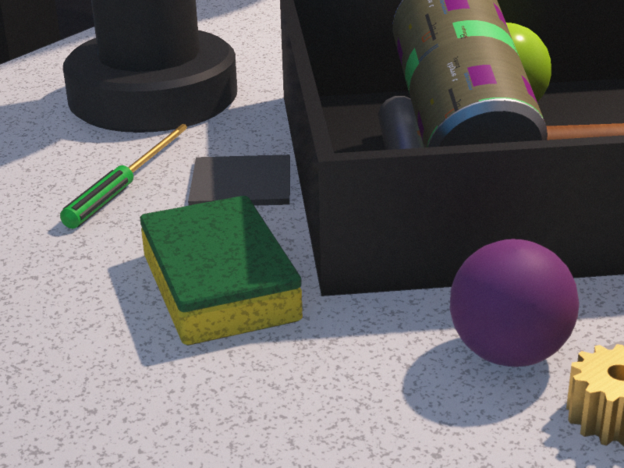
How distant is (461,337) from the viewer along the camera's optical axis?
18.83 inches

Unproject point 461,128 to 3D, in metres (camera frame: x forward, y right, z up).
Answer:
(0.567, 0.079, 0.056)

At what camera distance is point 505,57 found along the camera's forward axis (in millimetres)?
590

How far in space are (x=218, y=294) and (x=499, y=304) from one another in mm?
130

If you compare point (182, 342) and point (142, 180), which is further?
point (142, 180)

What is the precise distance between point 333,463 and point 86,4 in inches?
133.76

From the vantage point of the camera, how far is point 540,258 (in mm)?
464

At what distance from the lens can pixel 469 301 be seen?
46.4 centimetres

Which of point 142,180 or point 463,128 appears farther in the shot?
point 142,180

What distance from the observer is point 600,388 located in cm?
43.6

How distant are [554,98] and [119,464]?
0.437 m

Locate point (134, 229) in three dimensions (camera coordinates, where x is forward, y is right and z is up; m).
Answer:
(0.606, -0.100, 0.002)

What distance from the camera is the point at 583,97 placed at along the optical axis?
74.7 cm

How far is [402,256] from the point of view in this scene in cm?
53.5

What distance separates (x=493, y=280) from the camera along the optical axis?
45.9 cm

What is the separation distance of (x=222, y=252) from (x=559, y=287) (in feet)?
0.547

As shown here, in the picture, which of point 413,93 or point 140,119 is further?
point 140,119
